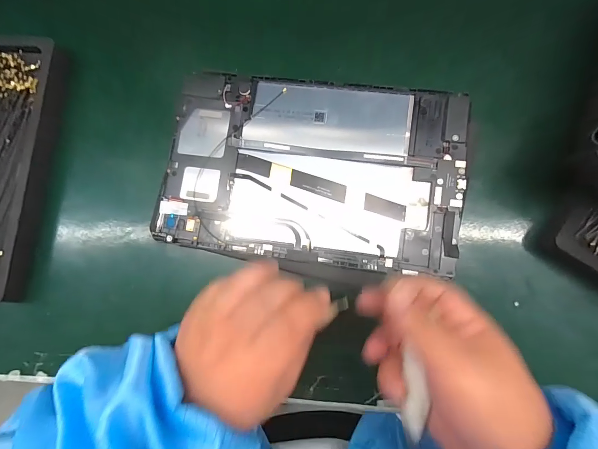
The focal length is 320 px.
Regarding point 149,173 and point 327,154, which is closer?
point 327,154

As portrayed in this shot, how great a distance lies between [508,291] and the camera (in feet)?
0.851

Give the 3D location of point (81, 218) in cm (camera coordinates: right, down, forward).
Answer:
(-20.4, -0.6, 29.6)

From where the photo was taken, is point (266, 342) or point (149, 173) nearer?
point (266, 342)

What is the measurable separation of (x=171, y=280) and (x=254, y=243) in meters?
0.088

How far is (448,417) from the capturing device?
0.162m

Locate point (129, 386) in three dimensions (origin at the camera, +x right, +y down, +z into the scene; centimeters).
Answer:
(-8.4, 8.1, 15.8)

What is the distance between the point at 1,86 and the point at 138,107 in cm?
12.2

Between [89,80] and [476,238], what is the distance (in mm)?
390

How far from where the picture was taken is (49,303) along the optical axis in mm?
289

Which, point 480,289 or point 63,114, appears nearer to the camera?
point 480,289

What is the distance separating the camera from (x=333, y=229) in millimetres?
252

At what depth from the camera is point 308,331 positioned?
0.178m

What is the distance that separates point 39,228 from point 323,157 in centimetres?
26.8

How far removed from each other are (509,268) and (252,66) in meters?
0.484

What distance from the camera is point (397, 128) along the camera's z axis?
0.839 ft

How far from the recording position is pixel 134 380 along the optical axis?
0.162 m

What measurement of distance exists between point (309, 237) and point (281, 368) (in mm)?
107

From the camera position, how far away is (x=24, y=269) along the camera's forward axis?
0.286 meters

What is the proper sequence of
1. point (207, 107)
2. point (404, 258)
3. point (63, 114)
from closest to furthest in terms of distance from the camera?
point (404, 258) < point (207, 107) < point (63, 114)

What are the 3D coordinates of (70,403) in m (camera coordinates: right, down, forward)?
(-0.122, 0.096, 0.169)

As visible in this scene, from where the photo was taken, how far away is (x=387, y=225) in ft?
0.813

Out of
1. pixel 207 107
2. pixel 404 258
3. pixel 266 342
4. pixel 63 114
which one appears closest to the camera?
pixel 266 342
